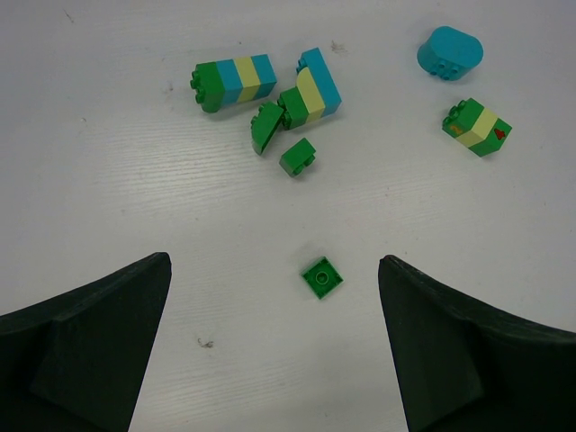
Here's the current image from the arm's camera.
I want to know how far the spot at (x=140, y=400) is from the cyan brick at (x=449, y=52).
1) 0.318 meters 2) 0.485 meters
2
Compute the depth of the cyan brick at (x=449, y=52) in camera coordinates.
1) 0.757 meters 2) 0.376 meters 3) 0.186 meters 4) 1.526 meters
2
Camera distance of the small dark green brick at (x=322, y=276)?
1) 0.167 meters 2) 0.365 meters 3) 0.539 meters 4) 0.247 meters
2
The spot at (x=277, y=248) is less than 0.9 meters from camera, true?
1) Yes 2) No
1
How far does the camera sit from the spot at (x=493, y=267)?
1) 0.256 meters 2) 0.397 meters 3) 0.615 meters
2
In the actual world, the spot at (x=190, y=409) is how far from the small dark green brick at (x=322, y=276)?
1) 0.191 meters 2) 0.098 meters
1
